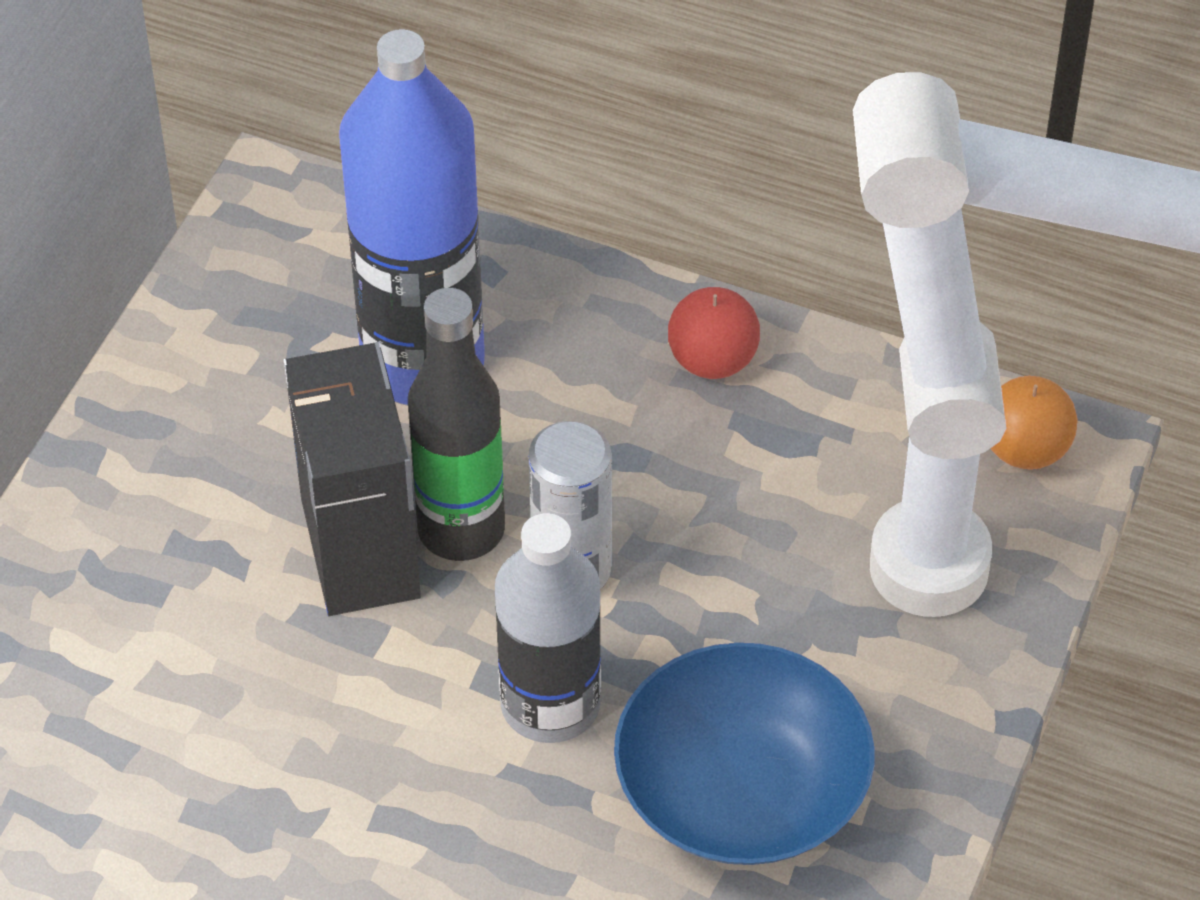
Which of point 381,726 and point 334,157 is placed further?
point 334,157

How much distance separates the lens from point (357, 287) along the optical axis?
2268mm

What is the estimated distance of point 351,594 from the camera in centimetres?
220.7

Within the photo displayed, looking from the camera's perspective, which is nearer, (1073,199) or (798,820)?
(1073,199)

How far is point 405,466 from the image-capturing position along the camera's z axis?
2.113m

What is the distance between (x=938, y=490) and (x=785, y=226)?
4.658 ft

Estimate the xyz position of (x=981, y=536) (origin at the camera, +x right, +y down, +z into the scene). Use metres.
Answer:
(0.254, 0.058, 2.218)

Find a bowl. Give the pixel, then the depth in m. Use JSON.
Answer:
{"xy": [744, 753], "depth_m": 2.150}

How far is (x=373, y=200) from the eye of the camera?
217.1 centimetres

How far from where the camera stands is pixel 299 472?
2.234 m

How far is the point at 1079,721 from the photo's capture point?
3145 millimetres

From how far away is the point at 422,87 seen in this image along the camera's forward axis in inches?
83.76

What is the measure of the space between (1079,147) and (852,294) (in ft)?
5.029

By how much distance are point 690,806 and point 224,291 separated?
546 mm

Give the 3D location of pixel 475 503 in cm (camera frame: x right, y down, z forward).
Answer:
(-8.2, 3.5, 220.2)

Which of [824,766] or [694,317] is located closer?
[824,766]

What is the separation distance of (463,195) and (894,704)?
0.437 metres

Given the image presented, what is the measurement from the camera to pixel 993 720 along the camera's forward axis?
2170 millimetres

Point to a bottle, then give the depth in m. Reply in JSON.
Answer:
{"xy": [409, 205], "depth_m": 2.166}
